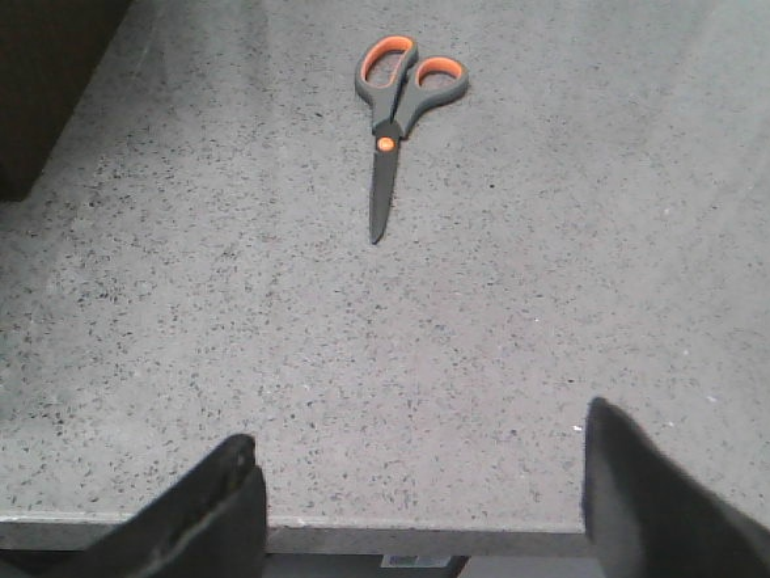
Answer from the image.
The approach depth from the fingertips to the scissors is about 363 mm.
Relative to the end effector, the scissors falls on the left.
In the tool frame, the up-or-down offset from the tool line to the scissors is 42 mm up.
